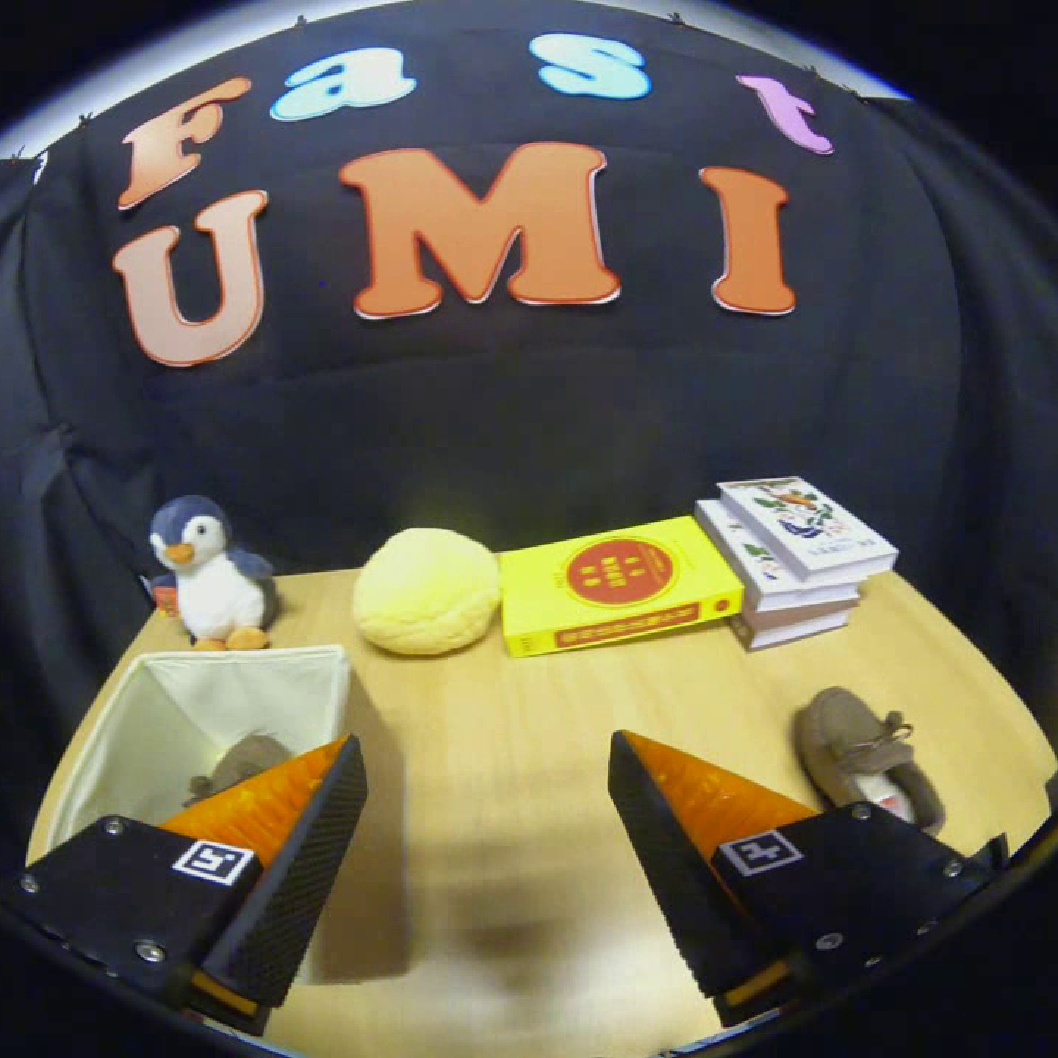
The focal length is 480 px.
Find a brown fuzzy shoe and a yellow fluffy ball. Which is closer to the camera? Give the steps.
Brown fuzzy shoe: at (854, 747), depth ≈ 26.6 cm
Yellow fluffy ball: at (429, 578), depth ≈ 48.8 cm
Depths: 26.6 < 48.8
Closer: brown fuzzy shoe
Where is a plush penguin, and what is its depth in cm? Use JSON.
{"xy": [227, 578], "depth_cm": 53.4}
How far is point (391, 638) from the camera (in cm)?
49.2
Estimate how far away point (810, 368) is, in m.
0.642
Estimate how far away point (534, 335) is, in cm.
62.0
